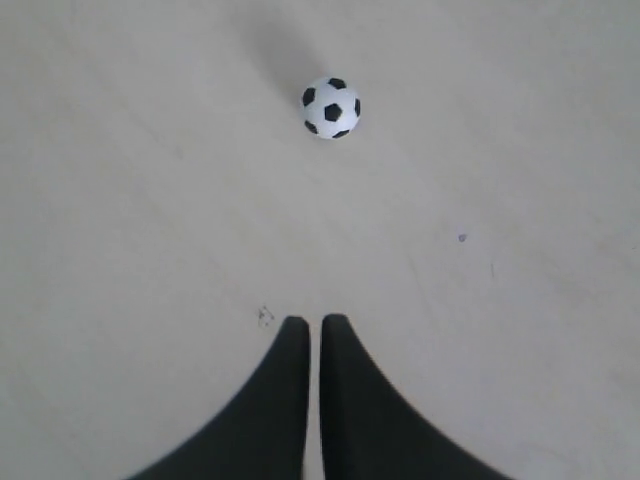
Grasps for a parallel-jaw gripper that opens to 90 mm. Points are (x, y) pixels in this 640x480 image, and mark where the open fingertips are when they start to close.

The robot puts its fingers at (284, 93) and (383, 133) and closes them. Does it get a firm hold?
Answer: Yes

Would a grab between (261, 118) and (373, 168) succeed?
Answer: No

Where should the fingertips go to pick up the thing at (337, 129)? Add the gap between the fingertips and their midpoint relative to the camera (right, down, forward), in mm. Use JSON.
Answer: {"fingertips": [[287, 129], [378, 103]], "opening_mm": 56, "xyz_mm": [8, -62, 295]}

